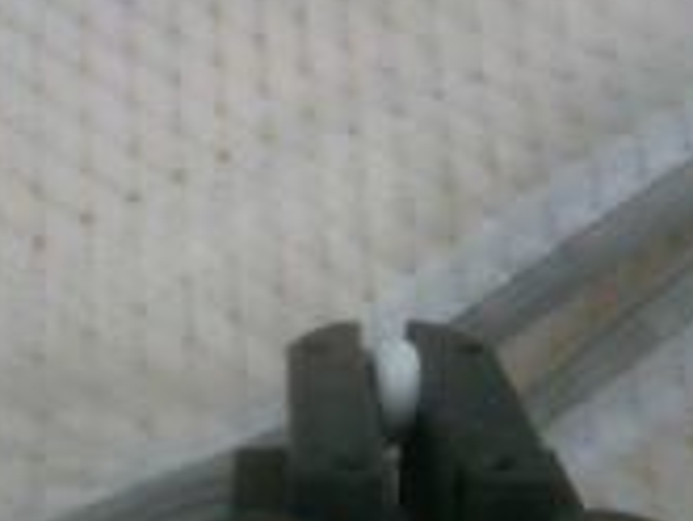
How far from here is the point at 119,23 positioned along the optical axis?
13.9 cm

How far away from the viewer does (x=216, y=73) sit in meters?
0.139

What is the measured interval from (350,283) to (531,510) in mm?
62

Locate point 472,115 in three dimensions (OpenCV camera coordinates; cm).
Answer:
(1.9, -2.2, 14.1)

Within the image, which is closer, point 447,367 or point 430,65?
point 447,367

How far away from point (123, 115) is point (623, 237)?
0.247ft

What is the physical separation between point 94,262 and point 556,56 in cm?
7.7

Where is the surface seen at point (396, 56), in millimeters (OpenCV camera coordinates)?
(7, -31, 143)

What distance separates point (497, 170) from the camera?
139 mm

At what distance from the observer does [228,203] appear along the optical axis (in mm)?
134

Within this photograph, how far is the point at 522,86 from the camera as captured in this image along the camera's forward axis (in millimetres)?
144

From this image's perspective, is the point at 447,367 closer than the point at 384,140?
Yes

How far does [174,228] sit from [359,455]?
0.216 ft

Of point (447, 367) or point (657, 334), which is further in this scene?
point (657, 334)

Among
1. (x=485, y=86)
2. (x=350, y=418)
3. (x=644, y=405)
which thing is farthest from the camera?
(x=485, y=86)

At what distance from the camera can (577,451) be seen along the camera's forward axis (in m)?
0.110

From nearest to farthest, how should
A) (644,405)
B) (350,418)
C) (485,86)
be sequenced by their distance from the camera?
(350,418) < (644,405) < (485,86)

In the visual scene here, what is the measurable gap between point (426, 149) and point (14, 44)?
0.063m

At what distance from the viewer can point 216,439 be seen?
11.3 centimetres

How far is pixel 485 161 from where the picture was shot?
0.140 meters

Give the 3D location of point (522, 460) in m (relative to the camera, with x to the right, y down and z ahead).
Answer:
(0.014, 0.016, 0.074)

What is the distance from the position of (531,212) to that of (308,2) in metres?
0.047

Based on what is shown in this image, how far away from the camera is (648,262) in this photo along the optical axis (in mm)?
135
